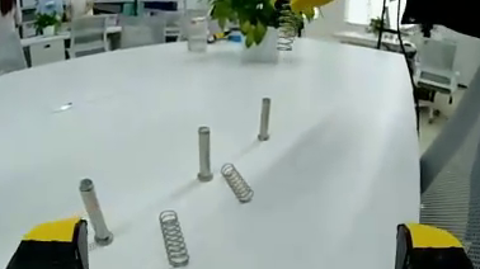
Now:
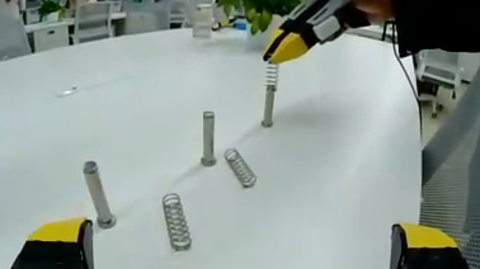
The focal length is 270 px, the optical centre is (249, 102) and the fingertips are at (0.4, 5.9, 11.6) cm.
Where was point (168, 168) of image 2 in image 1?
[164, 184]
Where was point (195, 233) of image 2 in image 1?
[192, 249]
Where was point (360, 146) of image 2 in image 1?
[358, 156]
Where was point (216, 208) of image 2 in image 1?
[213, 224]
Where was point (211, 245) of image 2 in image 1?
[209, 261]
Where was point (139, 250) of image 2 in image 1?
[135, 266]
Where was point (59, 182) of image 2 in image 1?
[54, 195]
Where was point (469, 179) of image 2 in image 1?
[470, 183]
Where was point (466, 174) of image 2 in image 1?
[467, 178]
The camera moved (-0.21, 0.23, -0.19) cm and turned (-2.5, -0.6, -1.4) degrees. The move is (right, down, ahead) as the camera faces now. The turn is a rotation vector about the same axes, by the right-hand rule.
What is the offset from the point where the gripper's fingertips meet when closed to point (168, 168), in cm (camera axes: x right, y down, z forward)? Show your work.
Match in image 1: (164, 184)
Lens distortion: small
Without the rotation = (164, 184) rotated by (2.5, 0.6, 1.4) degrees = (166, 169)
Disparity in x = 166 - 168 = -2 px, too small to triangulate
Estimated depth ≈ 26.7 cm
Right of the camera ≈ -8.5 cm
Down from the camera ≈ 6.9 cm
From the fingertips = (right, down, depth) - fingertips = (-8.5, 6.9, 26.7) - (0.4, 5.9, 11.6) = (-8.9, 1.0, 15.1) cm
Is that point where the fingertips would close? no
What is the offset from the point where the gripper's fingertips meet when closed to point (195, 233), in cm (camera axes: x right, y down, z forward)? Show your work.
Match in image 1: (192, 249)
Lens distortion: too large to triangulate
Estimated depth ≈ 19.0 cm
Right of the camera ≈ -4.2 cm
Down from the camera ≈ 10.2 cm
From the fingertips = (right, down, depth) - fingertips = (-4.2, 10.2, 19.0) - (0.4, 5.9, 11.6) = (-4.6, 4.3, 7.4) cm
Is that point where the fingertips would close? no
